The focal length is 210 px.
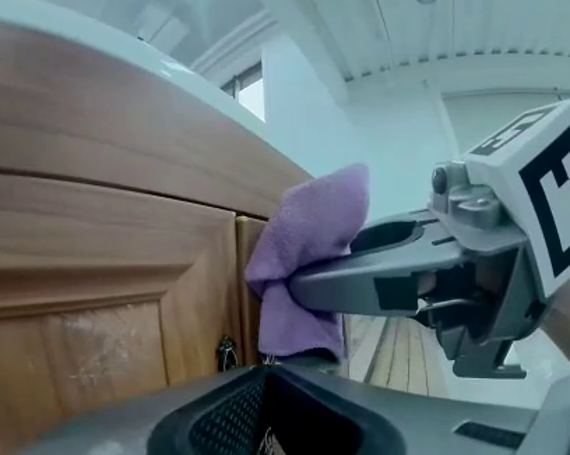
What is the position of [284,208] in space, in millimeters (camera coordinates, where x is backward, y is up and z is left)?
(-129, 12, 0)

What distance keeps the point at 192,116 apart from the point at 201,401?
0.490ft

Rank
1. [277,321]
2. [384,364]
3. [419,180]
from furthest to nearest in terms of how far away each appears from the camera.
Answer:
[419,180]
[384,364]
[277,321]

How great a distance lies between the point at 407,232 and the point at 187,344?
0.163 m

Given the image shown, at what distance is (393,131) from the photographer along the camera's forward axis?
2.252m

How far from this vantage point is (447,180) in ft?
0.404

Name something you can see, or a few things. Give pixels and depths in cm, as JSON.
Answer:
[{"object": "cloth", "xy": [313, 247], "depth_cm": 12.5}]

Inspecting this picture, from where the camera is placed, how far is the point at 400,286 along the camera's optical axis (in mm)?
100

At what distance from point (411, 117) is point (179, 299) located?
112.22 inches

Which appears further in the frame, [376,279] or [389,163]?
[389,163]

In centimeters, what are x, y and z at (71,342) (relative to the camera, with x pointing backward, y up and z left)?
(-5.2, -4.3, 8.6)

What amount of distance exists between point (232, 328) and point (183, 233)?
67mm

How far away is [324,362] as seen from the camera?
12.3 cm

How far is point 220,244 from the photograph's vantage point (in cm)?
12.5

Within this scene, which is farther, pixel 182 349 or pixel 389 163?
pixel 389 163

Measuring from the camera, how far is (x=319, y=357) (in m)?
0.125

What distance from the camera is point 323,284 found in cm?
11.8

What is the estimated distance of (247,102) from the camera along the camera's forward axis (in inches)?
153.85
